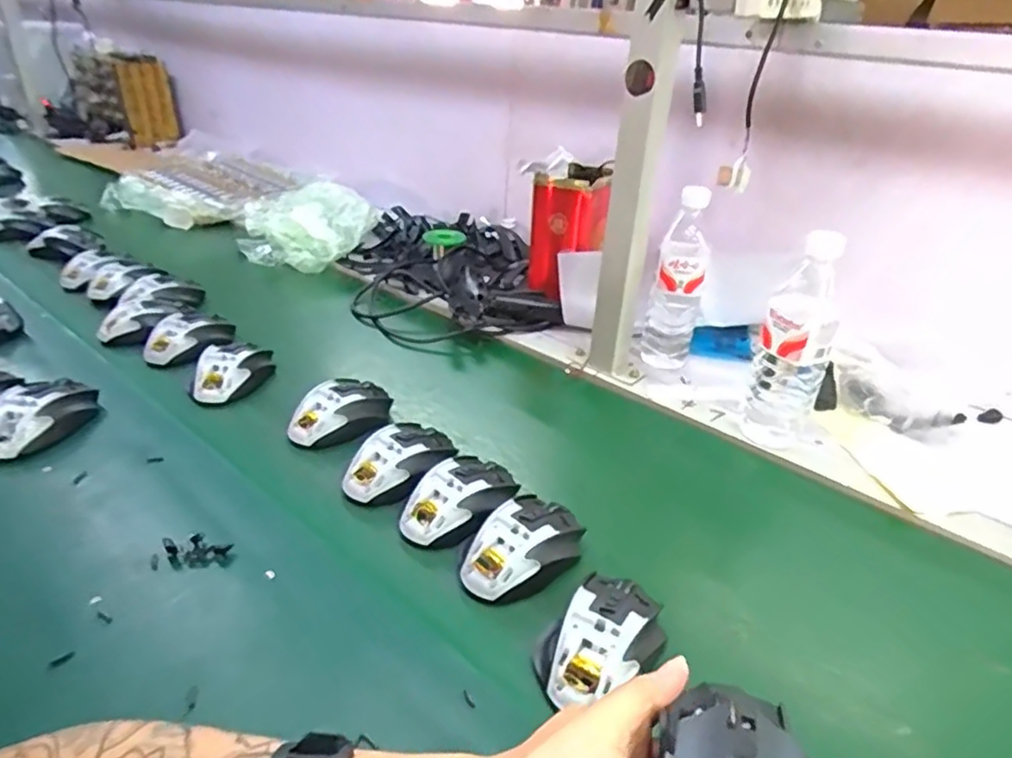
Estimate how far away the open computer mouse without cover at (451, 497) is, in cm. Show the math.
Edge pixels: (406, 540), (494, 462)
True size ≈ 10.6 cm
Size in pixels = √((494 − 406)² + (540 − 462)²) = 118 px
Focal length ≈ 640 px
Depth = focal length × true size / size in pixels = 640 × 10.6 / 118 = 57.5 cm
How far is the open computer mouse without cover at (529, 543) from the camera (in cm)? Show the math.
Edge pixels: (466, 592), (568, 509)
True size ≈ 10.8 cm
Size in pixels = √((568 − 466)² + (592 − 509)²) = 132 px
Depth = focal length × true size / size in pixels = 640 × 10.8 / 132 = 52.4 cm
